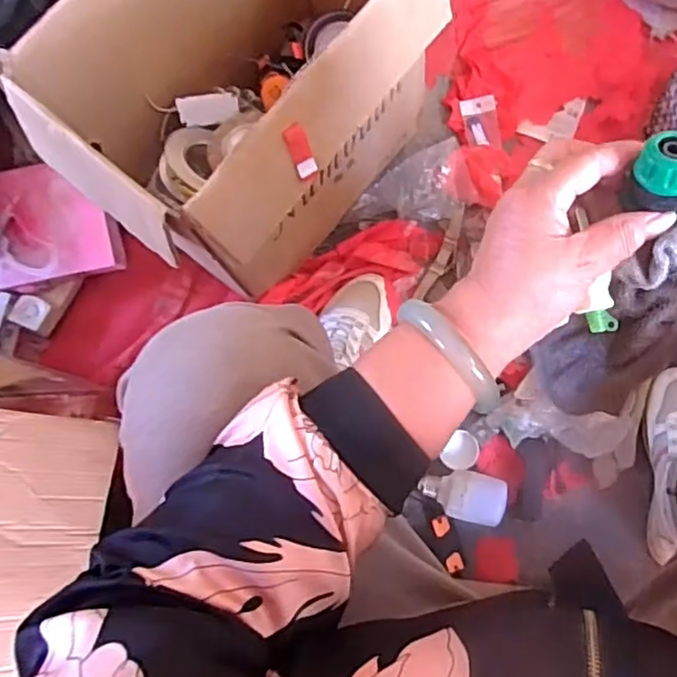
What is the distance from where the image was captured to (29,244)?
0.893 m

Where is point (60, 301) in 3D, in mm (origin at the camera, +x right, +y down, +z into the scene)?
(-349, -48, 901)

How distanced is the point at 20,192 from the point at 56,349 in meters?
0.204

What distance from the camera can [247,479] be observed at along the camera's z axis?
12.18 inches

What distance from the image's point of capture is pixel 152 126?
2.530 ft

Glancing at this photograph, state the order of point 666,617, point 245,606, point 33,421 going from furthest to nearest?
point 33,421 → point 666,617 → point 245,606

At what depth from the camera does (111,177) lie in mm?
569

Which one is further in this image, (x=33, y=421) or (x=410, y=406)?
(x=33, y=421)

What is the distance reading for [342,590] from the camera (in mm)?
325

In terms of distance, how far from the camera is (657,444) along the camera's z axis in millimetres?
717

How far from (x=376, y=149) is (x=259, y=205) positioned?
0.867 feet

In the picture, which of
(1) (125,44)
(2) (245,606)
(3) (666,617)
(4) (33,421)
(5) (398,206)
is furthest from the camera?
(5) (398,206)

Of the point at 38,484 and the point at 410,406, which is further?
the point at 38,484

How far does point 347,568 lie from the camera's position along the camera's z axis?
320 millimetres

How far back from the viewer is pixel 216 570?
301mm

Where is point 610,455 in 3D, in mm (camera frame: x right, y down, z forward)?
(345, 148, 739)

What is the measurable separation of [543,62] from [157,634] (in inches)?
33.77

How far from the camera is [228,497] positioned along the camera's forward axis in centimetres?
30.8

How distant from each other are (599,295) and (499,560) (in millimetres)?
547

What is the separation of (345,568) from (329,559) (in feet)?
0.040

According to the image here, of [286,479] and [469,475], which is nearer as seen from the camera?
[286,479]

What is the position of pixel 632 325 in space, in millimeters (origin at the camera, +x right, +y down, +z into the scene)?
(174, -8, 345)

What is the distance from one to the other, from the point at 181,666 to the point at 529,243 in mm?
234
